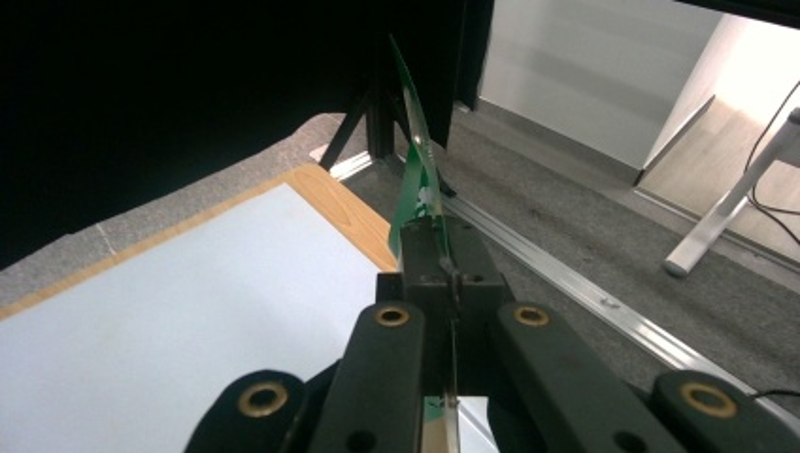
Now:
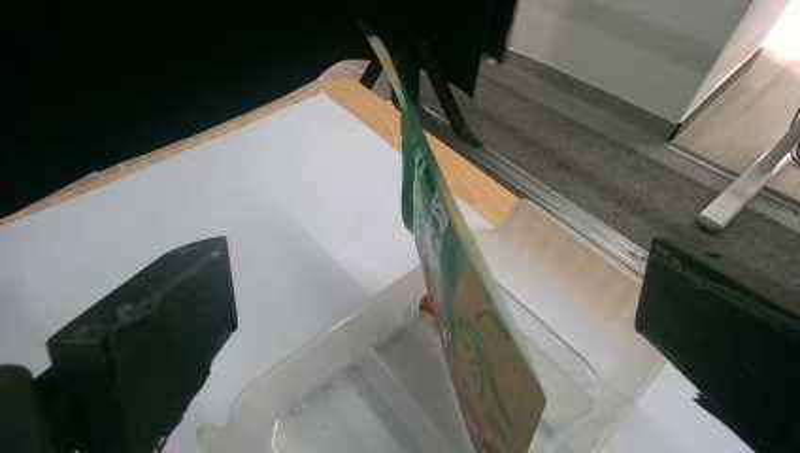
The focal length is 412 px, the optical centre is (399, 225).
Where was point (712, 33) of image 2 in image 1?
[664, 88]
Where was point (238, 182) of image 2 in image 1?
[198, 283]
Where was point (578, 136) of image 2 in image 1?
[548, 183]
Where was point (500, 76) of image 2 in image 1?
[473, 123]
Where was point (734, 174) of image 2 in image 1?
[697, 217]
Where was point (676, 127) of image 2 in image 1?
[640, 172]
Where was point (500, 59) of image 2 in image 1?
[472, 107]
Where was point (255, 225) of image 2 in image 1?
[213, 331]
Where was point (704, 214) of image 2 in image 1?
[670, 259]
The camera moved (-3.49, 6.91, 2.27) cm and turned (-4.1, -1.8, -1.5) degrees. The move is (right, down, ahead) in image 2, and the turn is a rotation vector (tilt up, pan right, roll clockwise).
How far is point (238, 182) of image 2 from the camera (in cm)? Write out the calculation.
In image 1: (198, 283)
Lens distortion: small
Without the rotation = (198, 283) rotated by (4.1, 1.8, 1.5) degrees = (214, 248)
Disparity in y = 248 - 182 = 66 px
Pixels from centre = 248 - 225 = 23 px
Depth = (focal length × move down - pixels from centre × move ahead) / disparity = (412 × 6.91 - 23 × 2.27) / 66 = (2846.92 - 52.21) / 66 = 2794.71 / 66 = 42.3 cm
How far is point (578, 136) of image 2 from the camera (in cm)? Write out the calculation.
In image 1: (548, 183)
Lens distortion: small
Without the rotation = (548, 183) rotated by (4.1, 1.8, 1.5) degrees = (566, 156)
Disparity in y = 156 - 136 = 20 px
Pixels from centre = 156 - 225 = -69 px
Depth = (focal length × move down - pixels from centre × move ahead) / disparity = (412 × 6.91 - (-69) × 2.27) / 20 = (2846.92 - (-156.63)) / 20 = 3003.55 / 20 = 150.2 cm
